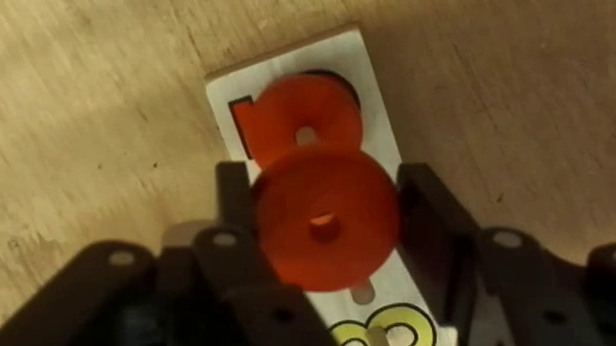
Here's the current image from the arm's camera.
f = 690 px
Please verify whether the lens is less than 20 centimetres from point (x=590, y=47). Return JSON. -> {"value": false}
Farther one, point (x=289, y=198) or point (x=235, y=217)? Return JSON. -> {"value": "point (x=289, y=198)"}
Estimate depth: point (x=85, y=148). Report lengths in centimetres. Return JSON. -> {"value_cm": 23.9}
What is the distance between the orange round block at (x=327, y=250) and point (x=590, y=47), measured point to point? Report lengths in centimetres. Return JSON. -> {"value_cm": 12.7}
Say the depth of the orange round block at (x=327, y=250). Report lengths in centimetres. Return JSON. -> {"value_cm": 17.1}
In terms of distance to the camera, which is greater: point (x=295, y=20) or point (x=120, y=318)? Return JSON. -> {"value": "point (x=295, y=20)"}
